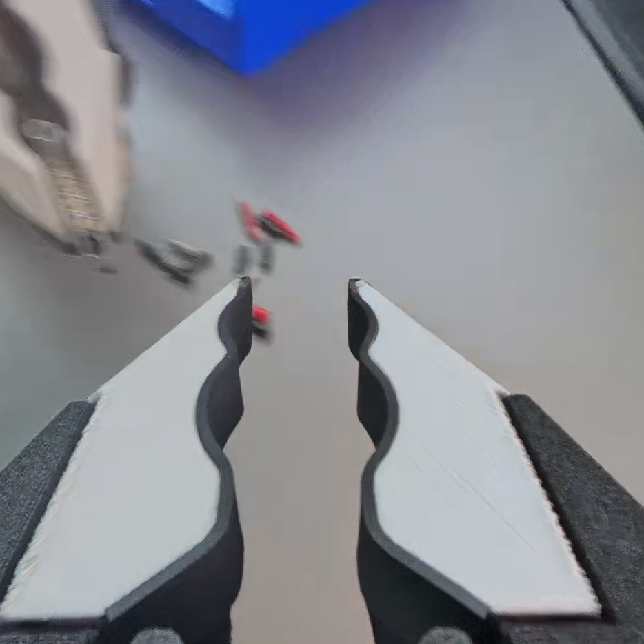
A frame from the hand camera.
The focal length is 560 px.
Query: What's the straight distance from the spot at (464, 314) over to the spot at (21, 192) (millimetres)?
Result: Approximately 207 mm
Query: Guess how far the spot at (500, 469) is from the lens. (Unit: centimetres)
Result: Approximately 8.2 cm
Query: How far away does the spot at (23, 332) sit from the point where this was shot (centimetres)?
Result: Approximately 26.0 cm
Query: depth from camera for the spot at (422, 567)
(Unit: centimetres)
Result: Approximately 6.7 cm
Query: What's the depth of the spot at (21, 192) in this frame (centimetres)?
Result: Approximately 17.7 cm
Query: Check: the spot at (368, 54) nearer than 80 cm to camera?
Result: Yes
